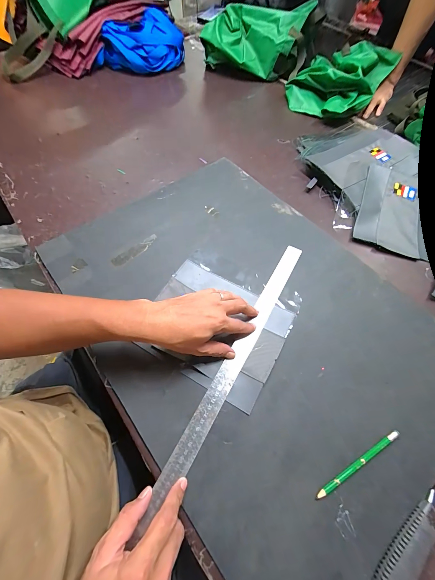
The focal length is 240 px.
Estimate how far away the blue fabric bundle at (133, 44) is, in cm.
82.8
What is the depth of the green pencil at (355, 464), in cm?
31.1
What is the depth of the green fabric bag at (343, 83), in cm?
73.8
